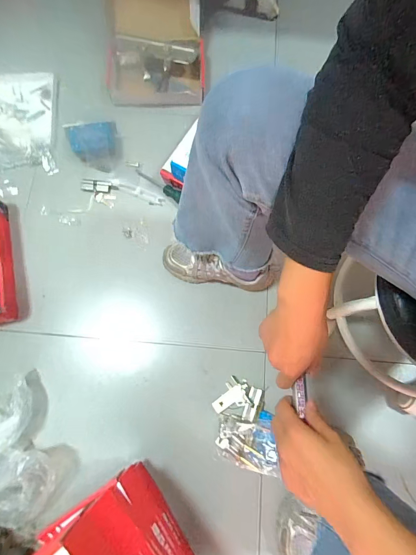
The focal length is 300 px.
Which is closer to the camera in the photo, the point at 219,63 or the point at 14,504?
the point at 14,504

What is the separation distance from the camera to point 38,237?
27.53 inches

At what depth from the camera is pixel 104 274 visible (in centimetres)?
71.9

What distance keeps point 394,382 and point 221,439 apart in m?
0.343

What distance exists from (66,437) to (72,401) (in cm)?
7.0

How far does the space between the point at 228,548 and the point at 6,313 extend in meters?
0.652

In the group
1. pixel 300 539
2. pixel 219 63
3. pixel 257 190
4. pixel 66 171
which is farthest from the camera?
pixel 219 63

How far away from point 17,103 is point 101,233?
43.7 cm

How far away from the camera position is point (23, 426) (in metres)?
0.570

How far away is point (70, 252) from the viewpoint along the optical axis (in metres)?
0.703

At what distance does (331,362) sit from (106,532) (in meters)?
0.510

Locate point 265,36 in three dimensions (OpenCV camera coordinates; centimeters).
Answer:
(16.2, -68.6, 87.1)

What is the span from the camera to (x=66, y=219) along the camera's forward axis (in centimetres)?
71.6

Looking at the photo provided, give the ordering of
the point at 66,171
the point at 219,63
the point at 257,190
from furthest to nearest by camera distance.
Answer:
the point at 219,63
the point at 66,171
the point at 257,190

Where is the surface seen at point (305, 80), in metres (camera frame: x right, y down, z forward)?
(0.089, -0.181, 0.281)

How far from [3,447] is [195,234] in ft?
1.747

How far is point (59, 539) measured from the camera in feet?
1.095

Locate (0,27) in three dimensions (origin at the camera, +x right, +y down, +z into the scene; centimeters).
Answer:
(-60.7, -73.2, 88.3)

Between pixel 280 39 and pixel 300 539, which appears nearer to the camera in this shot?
pixel 300 539

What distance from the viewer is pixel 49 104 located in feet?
2.621

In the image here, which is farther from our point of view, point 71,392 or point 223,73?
point 223,73

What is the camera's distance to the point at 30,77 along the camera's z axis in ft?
2.646

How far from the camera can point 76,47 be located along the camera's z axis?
1.016 metres
